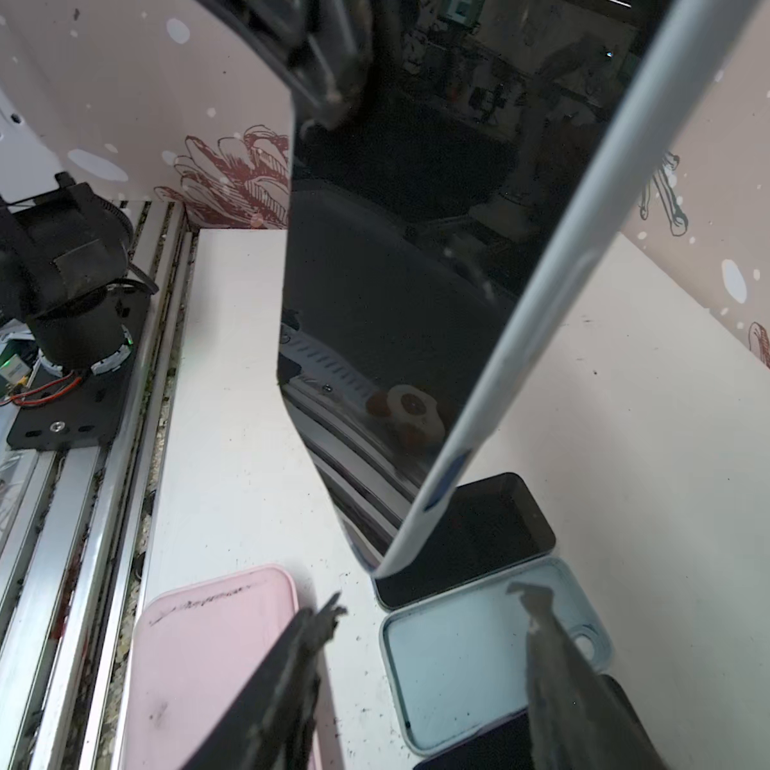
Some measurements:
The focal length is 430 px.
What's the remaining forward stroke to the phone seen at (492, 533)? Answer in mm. about 190 mm
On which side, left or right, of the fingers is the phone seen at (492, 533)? right
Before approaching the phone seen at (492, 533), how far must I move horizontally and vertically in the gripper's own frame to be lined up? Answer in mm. right by 57 mm, down by 167 mm
